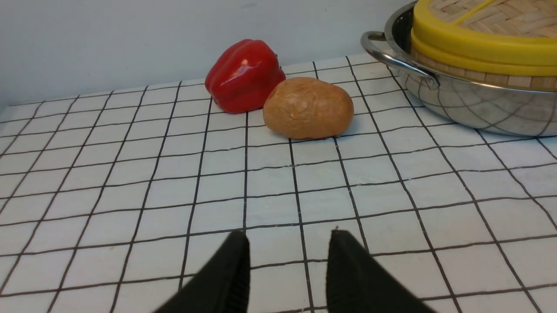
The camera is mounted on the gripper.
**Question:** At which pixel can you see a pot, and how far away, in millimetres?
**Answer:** [470, 109], 357 millimeters

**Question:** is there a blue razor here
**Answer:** no

